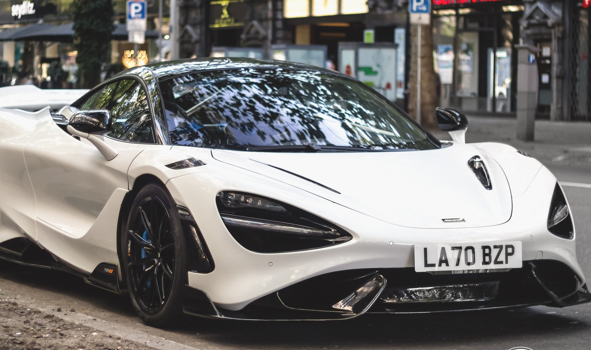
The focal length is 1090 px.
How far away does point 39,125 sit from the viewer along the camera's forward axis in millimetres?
6329

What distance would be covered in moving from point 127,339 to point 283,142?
4.13 feet

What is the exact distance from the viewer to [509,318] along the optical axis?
5410 millimetres

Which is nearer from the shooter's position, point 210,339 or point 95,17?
point 210,339

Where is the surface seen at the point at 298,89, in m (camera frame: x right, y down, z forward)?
(0.02, -0.46, 5.80)

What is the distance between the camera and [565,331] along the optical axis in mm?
5135

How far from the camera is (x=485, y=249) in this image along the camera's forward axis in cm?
466

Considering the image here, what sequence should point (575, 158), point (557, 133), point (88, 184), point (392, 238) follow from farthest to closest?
1. point (557, 133)
2. point (575, 158)
3. point (88, 184)
4. point (392, 238)

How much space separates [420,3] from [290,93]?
14.8 metres

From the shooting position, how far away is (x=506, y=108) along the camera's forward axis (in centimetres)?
2967

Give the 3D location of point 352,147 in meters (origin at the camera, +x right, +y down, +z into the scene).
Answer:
(0.28, -0.14, 5.40)

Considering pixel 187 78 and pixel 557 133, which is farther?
pixel 557 133

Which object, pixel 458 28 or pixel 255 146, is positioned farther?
pixel 458 28

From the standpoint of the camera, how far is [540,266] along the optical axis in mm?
4895

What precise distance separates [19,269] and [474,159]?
3070 mm

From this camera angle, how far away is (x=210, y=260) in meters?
4.66

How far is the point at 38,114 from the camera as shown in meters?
6.51

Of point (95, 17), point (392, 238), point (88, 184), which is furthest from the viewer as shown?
point (95, 17)

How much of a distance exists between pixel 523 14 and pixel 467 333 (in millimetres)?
24824

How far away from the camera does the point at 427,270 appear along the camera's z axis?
458 cm

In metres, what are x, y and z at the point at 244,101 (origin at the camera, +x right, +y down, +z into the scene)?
(-0.26, -0.37, 5.55)

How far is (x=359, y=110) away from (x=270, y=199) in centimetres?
138

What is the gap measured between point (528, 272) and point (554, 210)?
0.43 metres
